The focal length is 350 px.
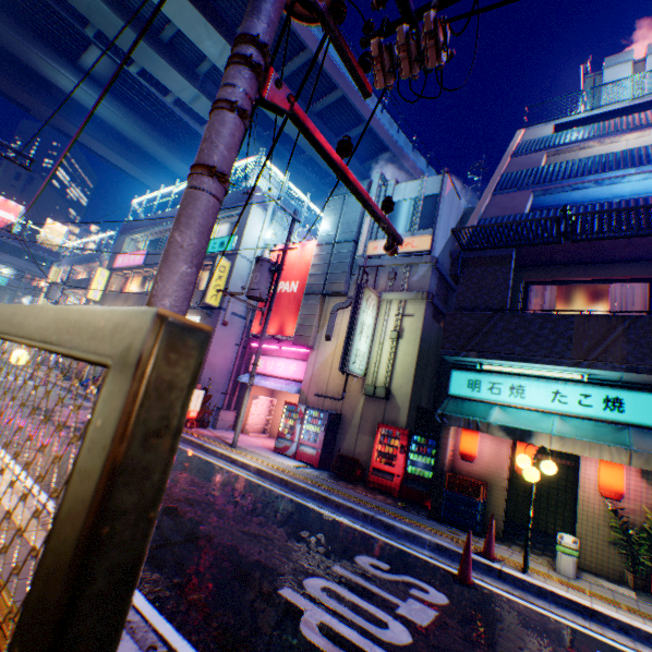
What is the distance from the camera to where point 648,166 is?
9.87 metres

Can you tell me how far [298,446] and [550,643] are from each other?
31.4 ft

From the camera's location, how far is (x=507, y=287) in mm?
9011

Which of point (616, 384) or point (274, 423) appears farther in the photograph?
point (274, 423)

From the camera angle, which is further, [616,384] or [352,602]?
[616,384]

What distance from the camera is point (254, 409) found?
18.3 metres

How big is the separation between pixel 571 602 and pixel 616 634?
61 cm

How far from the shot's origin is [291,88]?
2663cm

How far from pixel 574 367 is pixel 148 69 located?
32.6 meters

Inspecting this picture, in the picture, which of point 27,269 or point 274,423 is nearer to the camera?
point 274,423

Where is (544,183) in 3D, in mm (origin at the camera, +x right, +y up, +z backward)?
(7043, 4581, -11344)

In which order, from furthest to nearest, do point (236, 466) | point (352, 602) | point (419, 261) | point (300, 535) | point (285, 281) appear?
point (285, 281), point (419, 261), point (236, 466), point (300, 535), point (352, 602)

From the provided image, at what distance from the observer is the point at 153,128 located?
35867mm

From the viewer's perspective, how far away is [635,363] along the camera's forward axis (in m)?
7.05

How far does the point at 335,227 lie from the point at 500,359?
10.5 meters

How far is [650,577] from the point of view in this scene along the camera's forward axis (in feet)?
22.9

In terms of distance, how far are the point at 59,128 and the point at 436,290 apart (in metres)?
44.5

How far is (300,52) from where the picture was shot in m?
23.9

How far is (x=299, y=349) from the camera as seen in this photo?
1672cm

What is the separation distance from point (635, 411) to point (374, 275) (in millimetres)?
9403

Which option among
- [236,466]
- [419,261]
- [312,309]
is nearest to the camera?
[236,466]

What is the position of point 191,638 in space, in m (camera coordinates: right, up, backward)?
(-1.30, -3.02, -3.34)

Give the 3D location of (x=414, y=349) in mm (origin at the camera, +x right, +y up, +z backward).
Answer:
(3279, -875, -12913)
